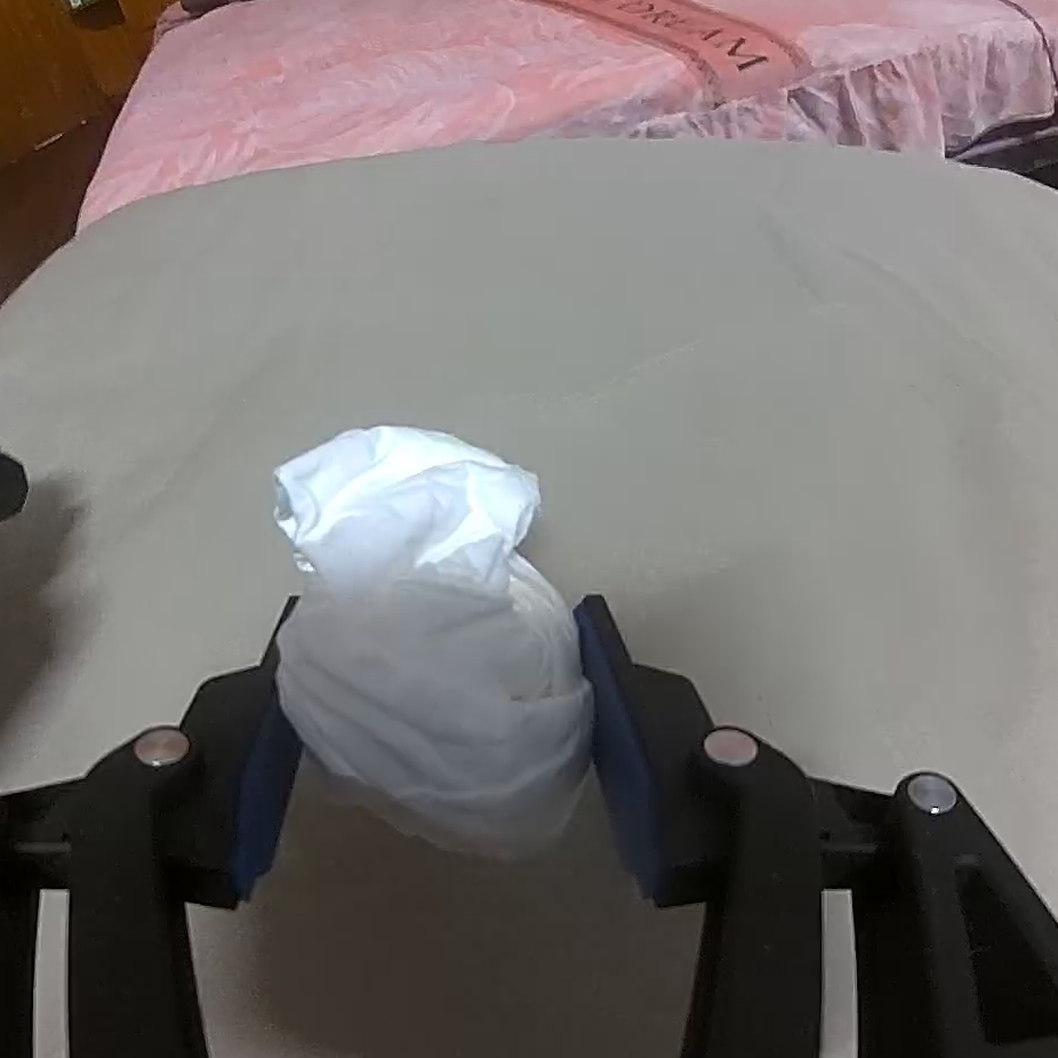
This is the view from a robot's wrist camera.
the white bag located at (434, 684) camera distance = 8.7 centimeters
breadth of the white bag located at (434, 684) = 4.3 centimeters
